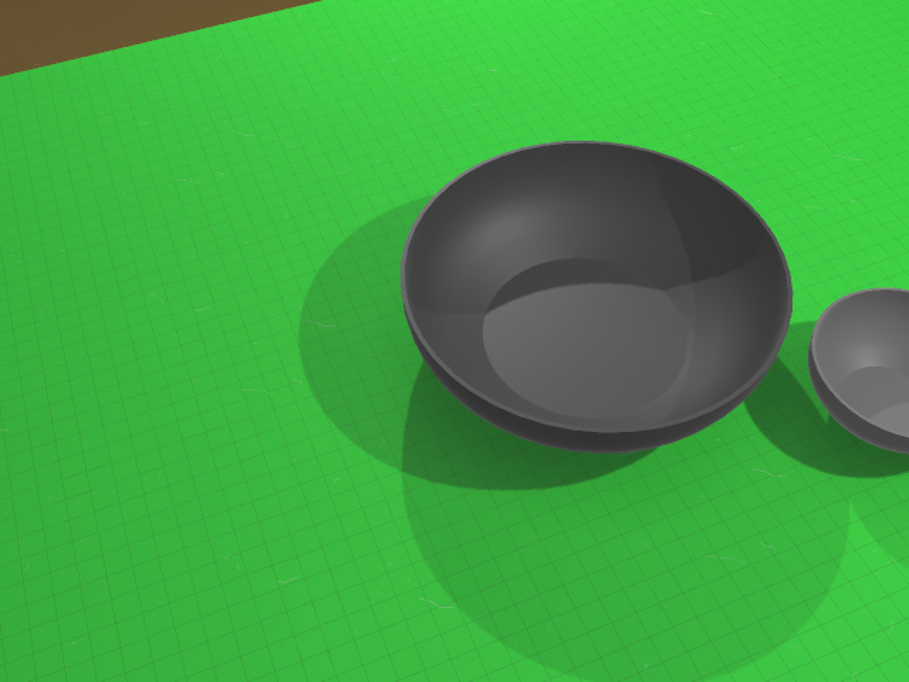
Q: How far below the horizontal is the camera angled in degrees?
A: 52 degrees
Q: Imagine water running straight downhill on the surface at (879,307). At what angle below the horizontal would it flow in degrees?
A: 74 degrees
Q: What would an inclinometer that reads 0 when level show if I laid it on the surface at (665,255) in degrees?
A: 32 degrees
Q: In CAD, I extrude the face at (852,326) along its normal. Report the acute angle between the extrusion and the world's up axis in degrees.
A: 56 degrees
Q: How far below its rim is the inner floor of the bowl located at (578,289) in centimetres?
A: 5.0 cm
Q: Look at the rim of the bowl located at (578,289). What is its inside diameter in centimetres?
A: 18.2 cm
